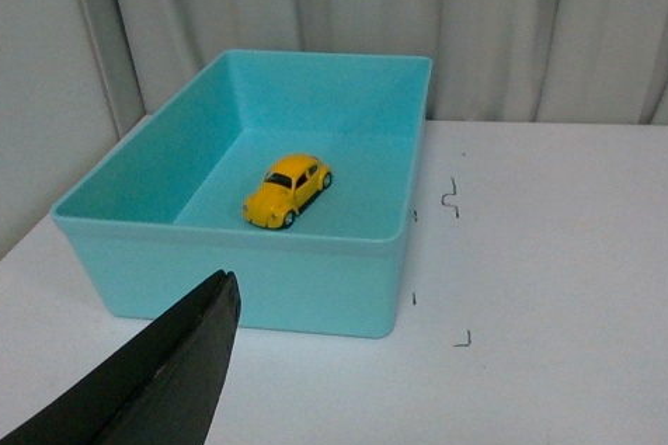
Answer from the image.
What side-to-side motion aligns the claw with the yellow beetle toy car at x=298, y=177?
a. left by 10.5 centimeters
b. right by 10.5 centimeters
a.
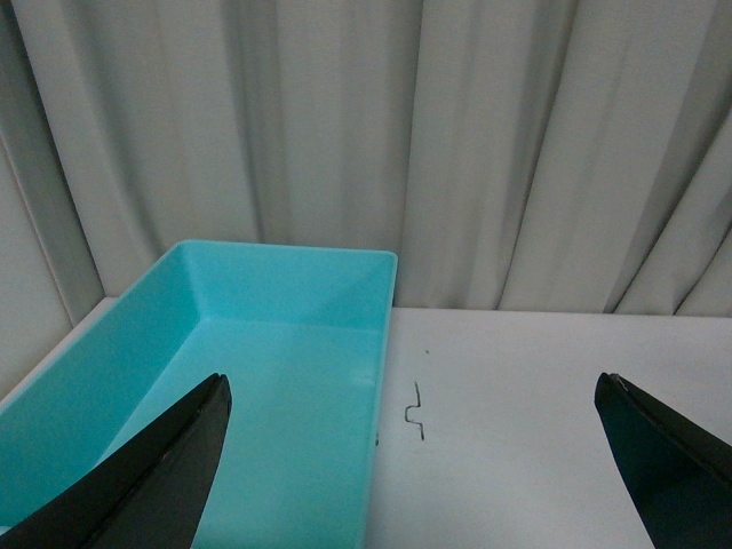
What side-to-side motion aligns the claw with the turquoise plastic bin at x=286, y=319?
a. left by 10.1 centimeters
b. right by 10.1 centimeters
a.
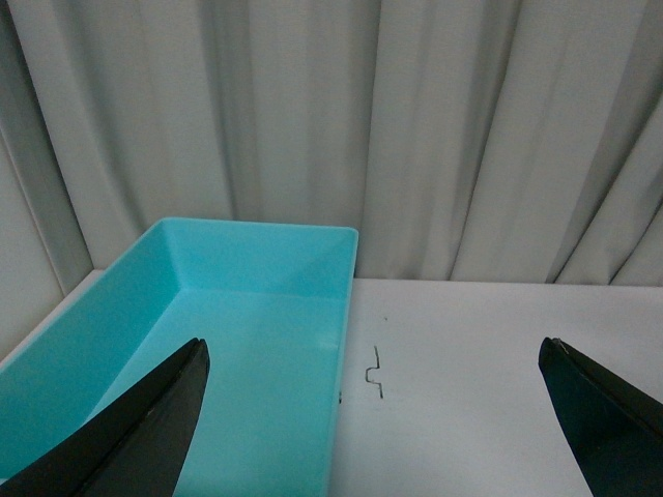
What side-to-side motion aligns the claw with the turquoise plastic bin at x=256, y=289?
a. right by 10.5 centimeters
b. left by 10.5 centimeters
b.
